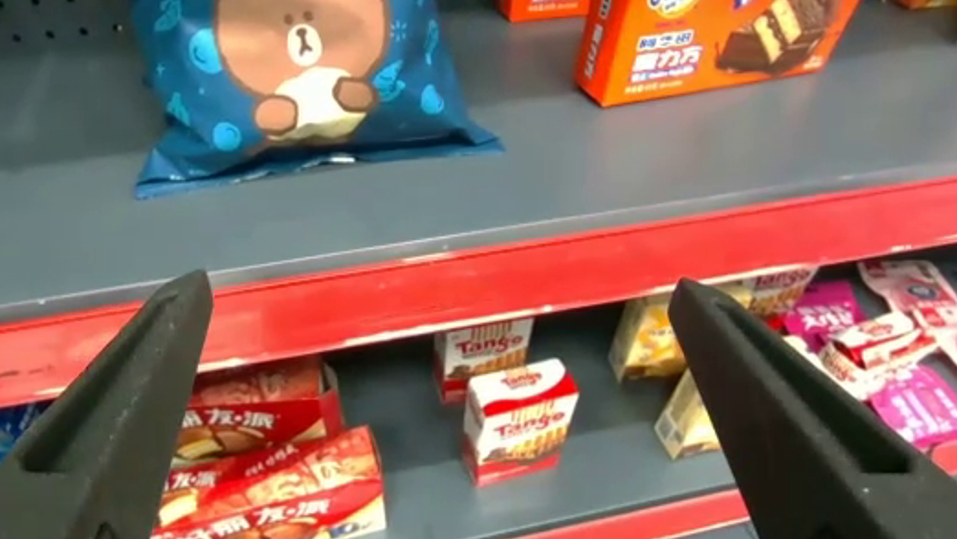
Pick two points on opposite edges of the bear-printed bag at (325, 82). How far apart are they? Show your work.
Physical span: about 16.8 cm
Edge pixels: (154, 89), (455, 78)
Span in pixels = sqrt((455 - 154)^2 + (89 - 78)^2) = 301 px
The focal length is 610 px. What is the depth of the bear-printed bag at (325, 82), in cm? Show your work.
Distance from the camera = focal length * physical span / span in pixels = 610 * 16.8 / 301 = 34.0 cm
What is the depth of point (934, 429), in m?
0.69
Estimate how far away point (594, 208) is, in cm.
33.7
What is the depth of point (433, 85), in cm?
34.6
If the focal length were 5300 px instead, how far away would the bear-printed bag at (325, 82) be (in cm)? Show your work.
Distance from the camera = focal length * physical span / span in pixels = 5300 * 16.8 / 301 = 295.8 cm
